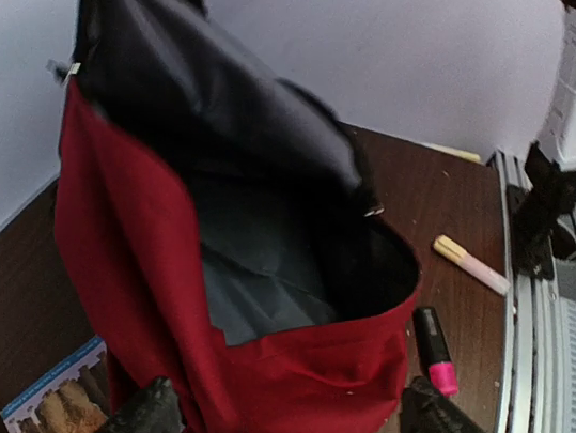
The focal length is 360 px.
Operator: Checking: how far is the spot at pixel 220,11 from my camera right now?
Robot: 26.2 in
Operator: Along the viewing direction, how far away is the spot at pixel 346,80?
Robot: 26.5 in
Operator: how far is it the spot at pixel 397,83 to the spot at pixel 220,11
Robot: 15.5 in
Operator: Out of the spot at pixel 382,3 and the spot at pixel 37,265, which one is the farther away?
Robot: The spot at pixel 382,3
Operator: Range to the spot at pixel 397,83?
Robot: 25.0 in
